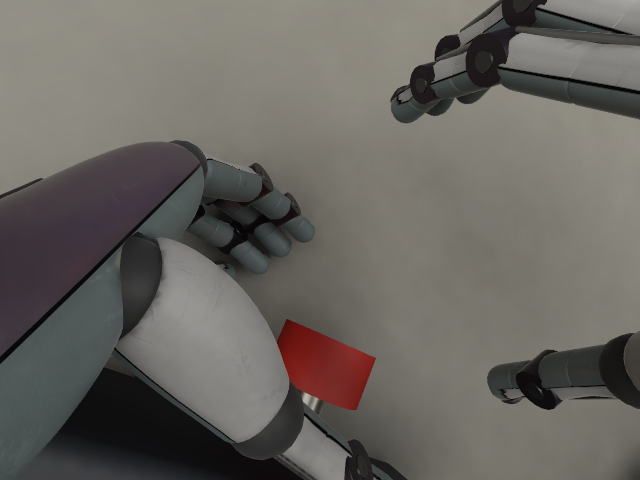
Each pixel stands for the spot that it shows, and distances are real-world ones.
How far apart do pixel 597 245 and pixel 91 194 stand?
42.0cm

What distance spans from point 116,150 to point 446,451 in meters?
0.293

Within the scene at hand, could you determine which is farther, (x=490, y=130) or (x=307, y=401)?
(x=490, y=130)

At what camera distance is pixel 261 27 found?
0.802 ft

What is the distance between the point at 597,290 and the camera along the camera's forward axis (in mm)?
358

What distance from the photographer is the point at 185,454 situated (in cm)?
13.7

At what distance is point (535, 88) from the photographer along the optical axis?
107 mm

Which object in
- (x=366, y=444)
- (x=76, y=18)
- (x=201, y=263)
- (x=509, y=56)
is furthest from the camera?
(x=366, y=444)

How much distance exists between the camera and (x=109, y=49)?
0.209 metres

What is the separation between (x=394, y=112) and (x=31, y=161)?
0.180m

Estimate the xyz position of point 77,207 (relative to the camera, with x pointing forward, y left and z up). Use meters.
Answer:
(0.073, 0.046, 0.006)

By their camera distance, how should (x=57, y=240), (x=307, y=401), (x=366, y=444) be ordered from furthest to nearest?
(x=366, y=444), (x=307, y=401), (x=57, y=240)

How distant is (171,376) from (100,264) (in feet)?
0.095

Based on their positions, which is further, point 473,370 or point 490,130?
point 490,130

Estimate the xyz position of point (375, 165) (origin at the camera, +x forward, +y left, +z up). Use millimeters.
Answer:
(272, -39, 53)

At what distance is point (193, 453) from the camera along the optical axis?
14.1 centimetres

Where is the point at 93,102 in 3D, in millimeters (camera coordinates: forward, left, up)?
(205, 121, 74)

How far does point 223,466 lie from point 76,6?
9.34 inches

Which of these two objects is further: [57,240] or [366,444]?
[366,444]

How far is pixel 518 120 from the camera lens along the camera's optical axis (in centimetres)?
33.1

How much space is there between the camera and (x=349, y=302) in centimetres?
25.7

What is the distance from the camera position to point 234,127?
0.767ft

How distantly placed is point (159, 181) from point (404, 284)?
211 millimetres
